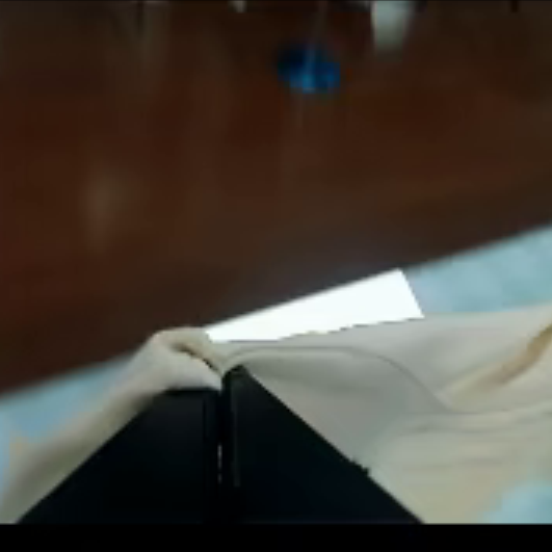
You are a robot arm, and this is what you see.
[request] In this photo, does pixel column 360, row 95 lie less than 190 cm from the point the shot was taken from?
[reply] yes
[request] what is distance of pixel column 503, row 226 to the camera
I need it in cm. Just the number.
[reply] 102.4
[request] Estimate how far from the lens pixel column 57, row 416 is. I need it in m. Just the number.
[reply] 0.690
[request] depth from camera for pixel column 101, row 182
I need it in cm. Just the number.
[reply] 91.4
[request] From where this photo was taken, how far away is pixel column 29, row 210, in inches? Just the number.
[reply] 33.6
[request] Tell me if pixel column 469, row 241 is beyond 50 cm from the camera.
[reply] yes
